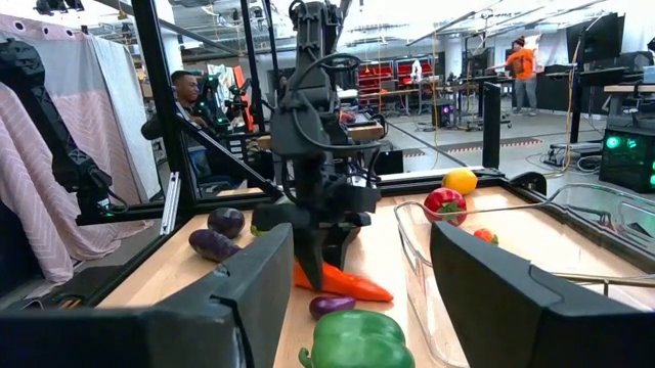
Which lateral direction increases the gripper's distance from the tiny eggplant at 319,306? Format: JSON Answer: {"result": "right"}
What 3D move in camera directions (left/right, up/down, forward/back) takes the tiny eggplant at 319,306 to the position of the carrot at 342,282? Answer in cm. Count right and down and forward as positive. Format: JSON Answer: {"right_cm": 2.7, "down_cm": -1.7, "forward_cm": 3.4}
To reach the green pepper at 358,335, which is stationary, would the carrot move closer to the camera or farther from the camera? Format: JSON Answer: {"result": "closer"}
